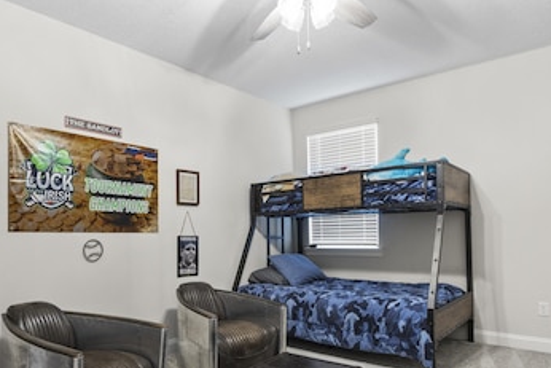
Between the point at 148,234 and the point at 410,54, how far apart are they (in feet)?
8.94

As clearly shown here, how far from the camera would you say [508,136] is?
412 cm

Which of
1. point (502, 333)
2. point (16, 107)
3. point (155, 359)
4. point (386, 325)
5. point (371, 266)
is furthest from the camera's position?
point (371, 266)

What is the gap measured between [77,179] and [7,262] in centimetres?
77

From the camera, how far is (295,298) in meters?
3.72

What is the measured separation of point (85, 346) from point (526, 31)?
3.95 metres

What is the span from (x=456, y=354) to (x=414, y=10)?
2.70 metres

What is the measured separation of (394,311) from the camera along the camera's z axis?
10.7ft

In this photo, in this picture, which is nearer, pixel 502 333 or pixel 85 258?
pixel 85 258

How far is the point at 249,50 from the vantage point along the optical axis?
3.70 metres

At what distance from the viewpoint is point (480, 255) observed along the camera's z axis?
4.11m

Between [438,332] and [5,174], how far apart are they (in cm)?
322

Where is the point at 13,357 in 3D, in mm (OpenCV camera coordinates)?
(-1352, 892, 1951)

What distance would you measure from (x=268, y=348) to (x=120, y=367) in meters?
1.30

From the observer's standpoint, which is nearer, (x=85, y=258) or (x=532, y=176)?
(x=85, y=258)

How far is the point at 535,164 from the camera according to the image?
397 cm

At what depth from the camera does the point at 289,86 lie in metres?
4.63

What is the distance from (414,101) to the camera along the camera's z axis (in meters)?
4.59

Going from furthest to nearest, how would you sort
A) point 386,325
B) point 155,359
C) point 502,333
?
point 502,333 → point 386,325 → point 155,359

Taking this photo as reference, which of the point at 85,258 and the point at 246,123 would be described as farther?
the point at 246,123

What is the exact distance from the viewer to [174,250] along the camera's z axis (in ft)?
12.1

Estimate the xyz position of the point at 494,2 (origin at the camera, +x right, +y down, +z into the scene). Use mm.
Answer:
(1425, -1177, 3199)

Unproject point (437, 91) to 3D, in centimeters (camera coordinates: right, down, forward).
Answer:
(153, -86, 449)
